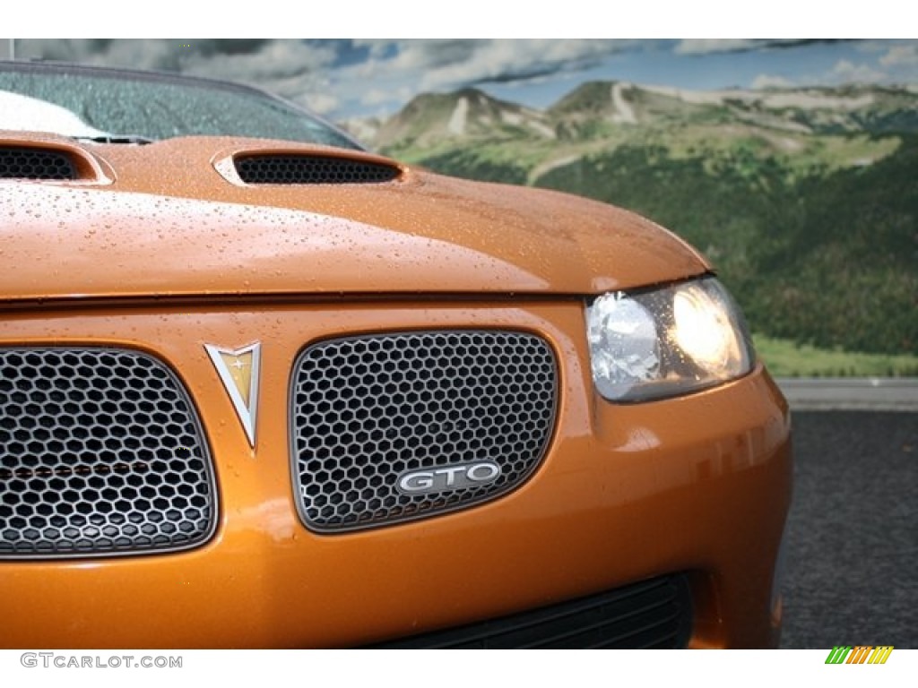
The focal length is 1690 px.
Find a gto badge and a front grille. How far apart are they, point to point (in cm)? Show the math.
Gto badge: at (448, 478), depth ≈ 234.1 cm
Front grille: at (583, 623), depth ≈ 247.0 cm
Offset in the image plane ≈ 29.7 cm
Depth offset = 247.0 - 234.1 = 12.9 cm
Distance = √(offset in the image plane² + depth offset²) = √(29.7² + 12.9²) = 32.4 cm
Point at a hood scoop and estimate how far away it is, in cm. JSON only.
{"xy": [312, 169], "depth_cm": 299.8}
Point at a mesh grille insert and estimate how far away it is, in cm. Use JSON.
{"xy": [416, 420], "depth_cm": 235.5}
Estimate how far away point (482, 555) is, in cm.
231.8
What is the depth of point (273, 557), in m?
2.205
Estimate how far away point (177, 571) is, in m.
2.176
